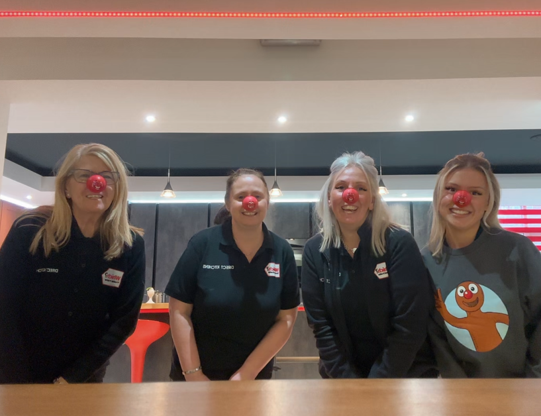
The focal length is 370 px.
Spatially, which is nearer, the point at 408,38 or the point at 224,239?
the point at 224,239

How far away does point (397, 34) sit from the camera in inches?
113

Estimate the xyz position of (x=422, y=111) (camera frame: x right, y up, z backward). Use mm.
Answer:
(1477, 938, -3576)

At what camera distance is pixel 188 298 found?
1586 millimetres

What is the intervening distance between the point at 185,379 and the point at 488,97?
132 inches

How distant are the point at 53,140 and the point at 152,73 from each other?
313 cm

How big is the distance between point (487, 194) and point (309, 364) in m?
2.48

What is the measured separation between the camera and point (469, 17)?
2.81 metres

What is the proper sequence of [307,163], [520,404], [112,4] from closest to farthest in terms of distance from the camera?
[520,404] < [112,4] < [307,163]

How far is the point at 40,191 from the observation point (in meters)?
6.91

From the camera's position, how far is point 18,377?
135cm

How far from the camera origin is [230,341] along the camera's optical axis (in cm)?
156

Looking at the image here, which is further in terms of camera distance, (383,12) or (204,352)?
(383,12)

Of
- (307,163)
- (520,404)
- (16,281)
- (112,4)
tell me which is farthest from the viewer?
(307,163)

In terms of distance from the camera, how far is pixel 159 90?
10.4 ft

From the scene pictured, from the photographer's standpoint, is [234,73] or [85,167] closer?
[85,167]

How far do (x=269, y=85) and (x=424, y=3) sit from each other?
4.31ft

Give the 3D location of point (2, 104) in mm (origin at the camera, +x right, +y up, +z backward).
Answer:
(-2327, 899, -3186)

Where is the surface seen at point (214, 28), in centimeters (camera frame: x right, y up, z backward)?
(-44, 139, -285)

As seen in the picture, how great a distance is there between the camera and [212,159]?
6.34m

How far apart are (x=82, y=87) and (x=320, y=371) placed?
2.87m

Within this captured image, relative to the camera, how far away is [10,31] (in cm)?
283

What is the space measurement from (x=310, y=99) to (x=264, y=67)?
534 millimetres
